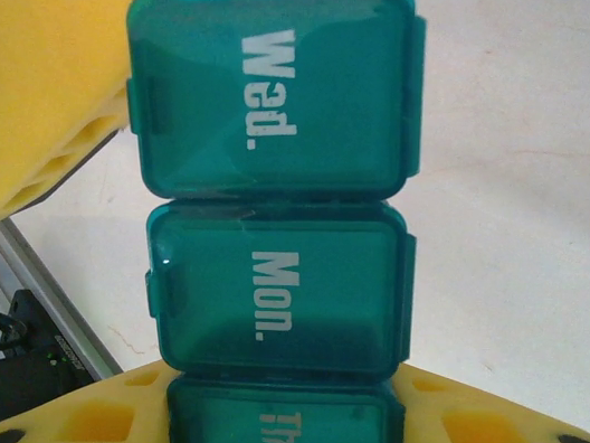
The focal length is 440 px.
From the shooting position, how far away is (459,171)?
0.190 meters

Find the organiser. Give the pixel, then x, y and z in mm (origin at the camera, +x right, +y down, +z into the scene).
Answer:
(274, 182), at (-3, -5, 63)

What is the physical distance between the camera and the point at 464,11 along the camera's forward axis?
0.192m

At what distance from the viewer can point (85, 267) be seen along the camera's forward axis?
0.347 meters

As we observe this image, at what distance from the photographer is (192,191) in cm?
6.5

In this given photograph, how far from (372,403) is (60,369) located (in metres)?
0.350

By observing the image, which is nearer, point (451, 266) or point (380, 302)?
point (380, 302)

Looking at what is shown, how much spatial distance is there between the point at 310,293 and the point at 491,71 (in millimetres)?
161

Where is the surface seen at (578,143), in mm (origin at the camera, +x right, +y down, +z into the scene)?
(106, -29, 167)

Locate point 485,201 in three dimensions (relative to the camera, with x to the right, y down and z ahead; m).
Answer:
(0.079, -0.008, 0.184)

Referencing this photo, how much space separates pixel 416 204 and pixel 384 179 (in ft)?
0.475

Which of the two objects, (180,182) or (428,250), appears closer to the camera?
(180,182)

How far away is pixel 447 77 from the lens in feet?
0.641

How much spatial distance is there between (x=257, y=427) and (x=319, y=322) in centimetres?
2.2

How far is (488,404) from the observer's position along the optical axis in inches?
2.85

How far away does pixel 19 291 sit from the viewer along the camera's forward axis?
15.32 inches

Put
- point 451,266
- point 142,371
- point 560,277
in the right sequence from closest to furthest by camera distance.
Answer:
point 142,371, point 560,277, point 451,266

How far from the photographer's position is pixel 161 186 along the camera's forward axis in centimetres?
6.5
